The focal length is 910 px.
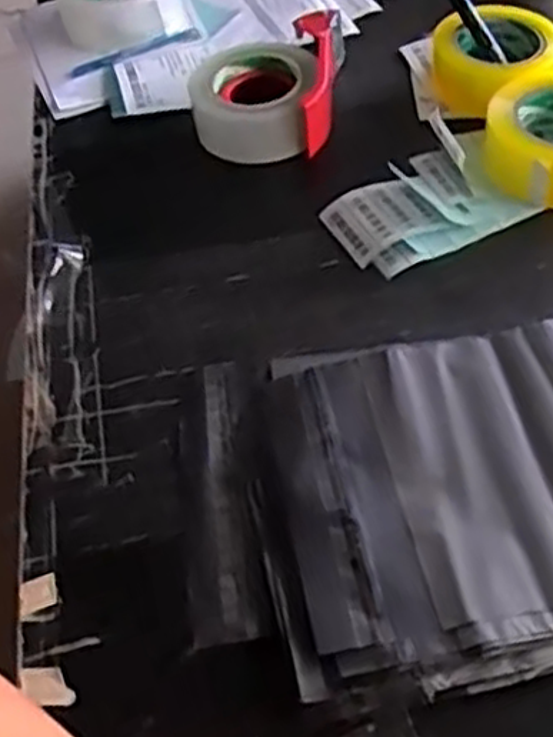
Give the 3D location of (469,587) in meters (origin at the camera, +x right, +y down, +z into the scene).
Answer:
(0.110, 0.124, 0.517)

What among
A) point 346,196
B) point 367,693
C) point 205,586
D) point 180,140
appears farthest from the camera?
point 180,140

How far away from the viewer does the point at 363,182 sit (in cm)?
73.8

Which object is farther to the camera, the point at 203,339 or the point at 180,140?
the point at 180,140

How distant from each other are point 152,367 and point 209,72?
30.5 centimetres

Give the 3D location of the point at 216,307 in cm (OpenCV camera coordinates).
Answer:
(-4.5, -4.6, 68.1)

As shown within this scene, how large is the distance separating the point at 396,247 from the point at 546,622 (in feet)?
1.008

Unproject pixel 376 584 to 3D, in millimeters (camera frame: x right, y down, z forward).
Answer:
(57, 124, 522)

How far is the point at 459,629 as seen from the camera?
0.502 m

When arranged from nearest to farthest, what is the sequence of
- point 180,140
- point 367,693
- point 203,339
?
point 367,693, point 203,339, point 180,140

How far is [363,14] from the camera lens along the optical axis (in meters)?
0.922

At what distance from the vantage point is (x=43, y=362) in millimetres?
665

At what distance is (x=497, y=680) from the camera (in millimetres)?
492

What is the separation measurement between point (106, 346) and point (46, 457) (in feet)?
0.316

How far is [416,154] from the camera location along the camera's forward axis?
763 mm

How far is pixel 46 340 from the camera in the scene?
0.678 m

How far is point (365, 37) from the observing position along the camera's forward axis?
35.55 inches

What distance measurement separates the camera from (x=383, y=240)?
2.280ft

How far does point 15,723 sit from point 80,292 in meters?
0.391

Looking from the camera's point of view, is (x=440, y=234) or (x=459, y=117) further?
(x=459, y=117)

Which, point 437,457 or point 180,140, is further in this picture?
point 180,140

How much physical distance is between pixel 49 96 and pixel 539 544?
61.5cm

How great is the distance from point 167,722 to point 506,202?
1.531 feet
